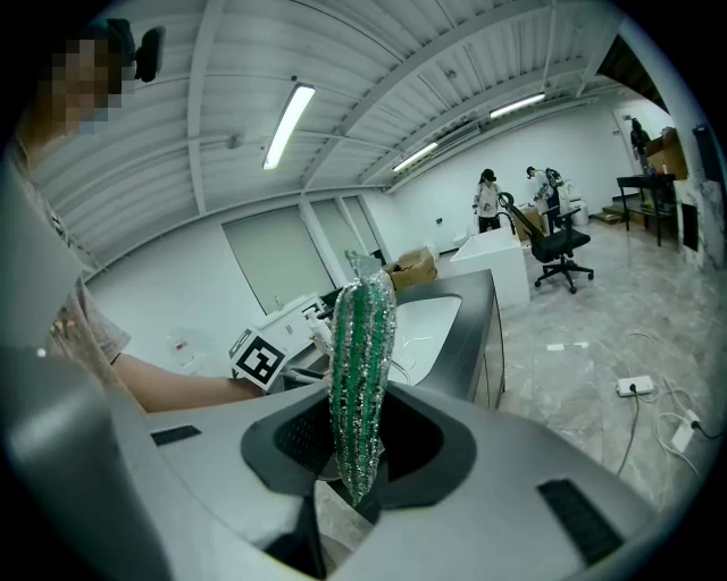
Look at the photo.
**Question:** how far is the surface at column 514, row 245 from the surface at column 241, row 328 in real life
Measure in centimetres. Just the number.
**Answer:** 366

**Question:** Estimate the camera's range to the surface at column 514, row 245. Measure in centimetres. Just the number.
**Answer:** 129

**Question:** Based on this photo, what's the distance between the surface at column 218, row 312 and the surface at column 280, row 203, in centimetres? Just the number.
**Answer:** 232

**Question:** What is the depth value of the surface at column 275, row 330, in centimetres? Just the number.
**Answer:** 228

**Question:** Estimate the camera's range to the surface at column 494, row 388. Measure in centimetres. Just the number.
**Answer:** 52

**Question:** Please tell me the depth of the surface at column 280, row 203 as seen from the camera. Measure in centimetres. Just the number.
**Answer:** 296

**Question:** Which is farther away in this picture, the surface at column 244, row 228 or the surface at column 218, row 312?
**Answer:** surface at column 244, row 228

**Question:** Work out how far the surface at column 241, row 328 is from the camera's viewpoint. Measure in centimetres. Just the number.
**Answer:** 234

